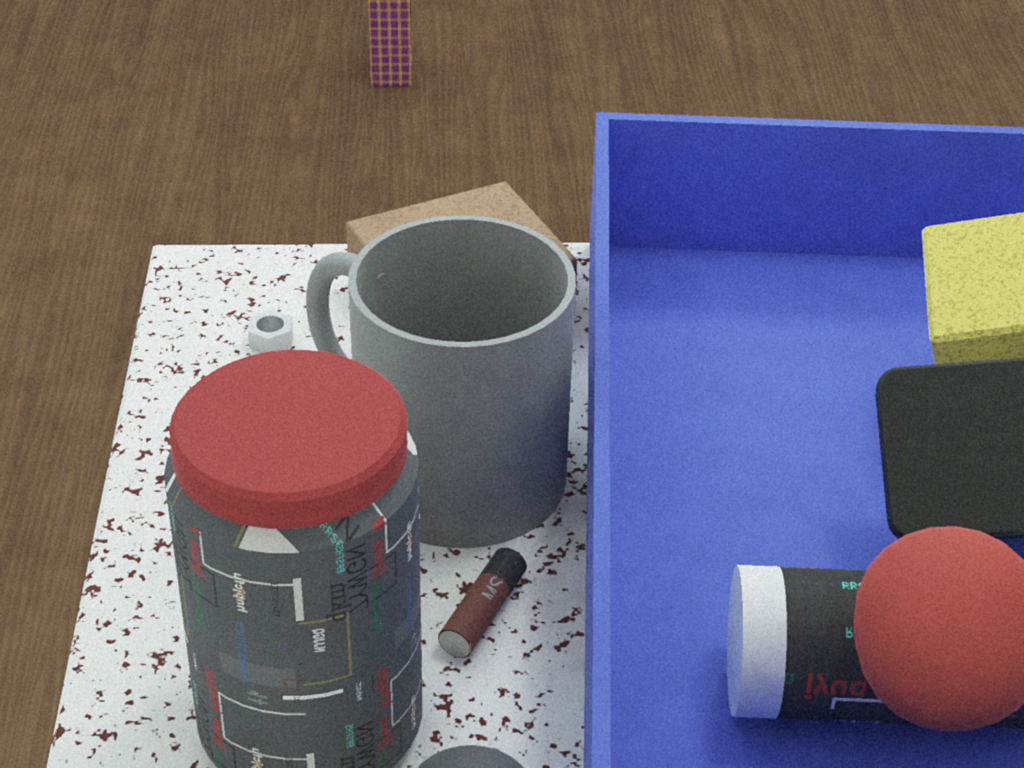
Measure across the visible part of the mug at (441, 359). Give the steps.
Real size ~ 13.3 cm
Edges: (441, 216), (441, 546)
Size in the image = 546 - 216 = 330 px
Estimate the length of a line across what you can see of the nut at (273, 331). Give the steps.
Real size ~ 2.0 cm
Edges: (248, 331), (292, 331)
Size in the image = 292 - 248 = 44 px
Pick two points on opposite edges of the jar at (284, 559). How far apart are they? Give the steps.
Real size ~ 7.9 cm
Edges: (175, 561), (419, 557)
Size in the image = sqrt((419 - 175)**2 + (561 - 557)**2) = 244 px
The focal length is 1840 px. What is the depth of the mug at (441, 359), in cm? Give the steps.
Distance from the camera = focal length * real size / size in the image = 1840 * 13.3 / 330 = 74.2 cm
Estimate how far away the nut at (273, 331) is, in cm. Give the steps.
Distance from the camera = focal length * real size / size in the image = 1840 * 2.0 / 44 = 83.6 cm
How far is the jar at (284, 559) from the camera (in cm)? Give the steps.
Distance from the camera = focal length * real size / size in the image = 1840 * 7.9 / 244 = 59.6 cm
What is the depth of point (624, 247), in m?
0.909
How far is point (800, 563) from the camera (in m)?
0.736
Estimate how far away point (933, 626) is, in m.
0.575
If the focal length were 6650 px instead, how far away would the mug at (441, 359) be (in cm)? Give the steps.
Distance from the camera = focal length * real size / size in the image = 6650 * 13.3 / 330 = 268.0 cm
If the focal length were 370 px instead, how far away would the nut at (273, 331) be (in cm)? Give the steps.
Distance from the camera = focal length * real size / size in the image = 370 * 2.0 / 44 = 16.8 cm
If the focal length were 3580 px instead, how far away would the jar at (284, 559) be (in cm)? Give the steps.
Distance from the camera = focal length * real size / size in the image = 3580 * 7.9 / 244 = 115.9 cm
